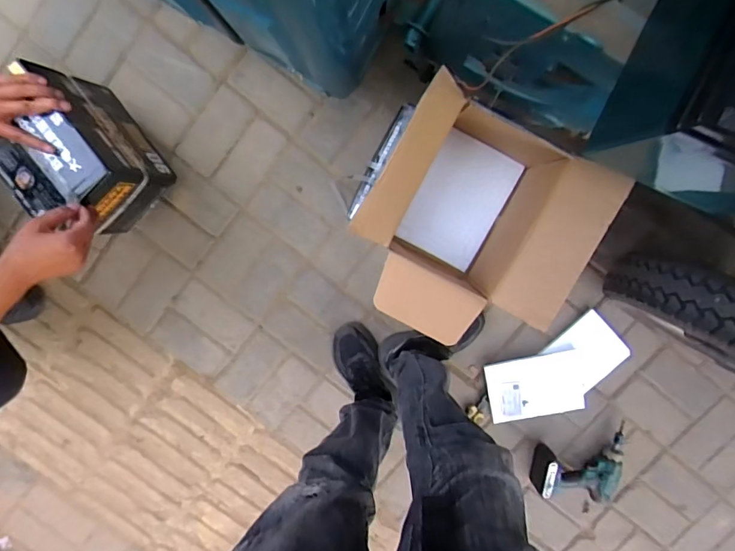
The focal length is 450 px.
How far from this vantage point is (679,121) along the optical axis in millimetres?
327

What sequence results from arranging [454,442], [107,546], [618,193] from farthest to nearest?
[107,546]
[454,442]
[618,193]

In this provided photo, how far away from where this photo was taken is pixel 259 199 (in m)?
1.04

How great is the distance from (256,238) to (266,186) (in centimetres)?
12.3

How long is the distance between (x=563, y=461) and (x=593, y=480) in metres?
0.07

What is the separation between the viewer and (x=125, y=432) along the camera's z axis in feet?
3.69

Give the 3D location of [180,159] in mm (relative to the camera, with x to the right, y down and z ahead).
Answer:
(-424, -262, 1020)

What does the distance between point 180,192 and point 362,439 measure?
0.68 metres

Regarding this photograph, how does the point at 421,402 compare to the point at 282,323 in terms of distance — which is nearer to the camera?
the point at 421,402

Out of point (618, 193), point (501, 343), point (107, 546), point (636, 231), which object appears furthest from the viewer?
point (107, 546)

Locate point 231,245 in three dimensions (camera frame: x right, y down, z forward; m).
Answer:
(-0.318, -0.071, 1.057)

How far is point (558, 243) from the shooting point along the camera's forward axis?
0.61 meters

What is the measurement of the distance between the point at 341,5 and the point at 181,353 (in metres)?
0.90

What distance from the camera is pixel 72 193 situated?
73.4cm

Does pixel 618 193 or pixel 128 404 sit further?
pixel 128 404

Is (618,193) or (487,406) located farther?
(487,406)

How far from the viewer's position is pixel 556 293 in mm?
608

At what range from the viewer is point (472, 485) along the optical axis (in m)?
0.56

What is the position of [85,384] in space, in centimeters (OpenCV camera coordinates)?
(-70.1, 27.0, 112.0)

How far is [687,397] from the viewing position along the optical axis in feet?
3.42

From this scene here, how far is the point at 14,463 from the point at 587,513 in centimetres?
144.0

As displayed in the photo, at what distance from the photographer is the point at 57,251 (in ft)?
2.25

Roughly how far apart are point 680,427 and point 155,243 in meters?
1.31
